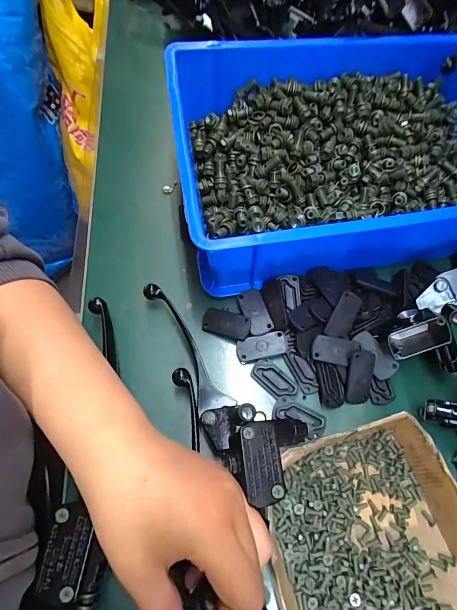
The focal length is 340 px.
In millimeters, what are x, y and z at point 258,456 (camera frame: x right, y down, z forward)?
(21, 103, 218)

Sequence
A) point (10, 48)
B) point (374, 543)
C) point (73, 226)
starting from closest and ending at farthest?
point (374, 543), point (10, 48), point (73, 226)

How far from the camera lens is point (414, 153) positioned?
366 mm

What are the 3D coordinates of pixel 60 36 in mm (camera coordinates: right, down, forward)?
(-375, -606, 851)

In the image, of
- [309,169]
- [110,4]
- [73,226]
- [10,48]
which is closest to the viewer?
[309,169]

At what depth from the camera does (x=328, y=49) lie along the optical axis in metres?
0.37

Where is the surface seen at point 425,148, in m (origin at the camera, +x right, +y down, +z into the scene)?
(0.222, -0.173, 0.368)

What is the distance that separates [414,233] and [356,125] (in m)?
0.15

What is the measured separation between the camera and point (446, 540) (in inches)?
9.38

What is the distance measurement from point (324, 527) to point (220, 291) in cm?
23.1

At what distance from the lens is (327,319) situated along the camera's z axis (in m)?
0.32

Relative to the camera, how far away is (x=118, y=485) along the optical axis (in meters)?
0.19

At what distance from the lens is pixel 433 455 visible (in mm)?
241

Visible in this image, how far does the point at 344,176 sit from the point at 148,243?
0.765 feet

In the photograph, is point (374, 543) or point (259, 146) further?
point (259, 146)

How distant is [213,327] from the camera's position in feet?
1.10

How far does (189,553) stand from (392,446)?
0.20m

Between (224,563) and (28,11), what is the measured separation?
1.04 m

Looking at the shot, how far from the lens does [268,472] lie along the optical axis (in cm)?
21.4

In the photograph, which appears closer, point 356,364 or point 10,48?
point 356,364

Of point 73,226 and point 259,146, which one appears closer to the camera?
point 259,146

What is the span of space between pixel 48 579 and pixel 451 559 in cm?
28.5

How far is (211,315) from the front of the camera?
13.34 inches
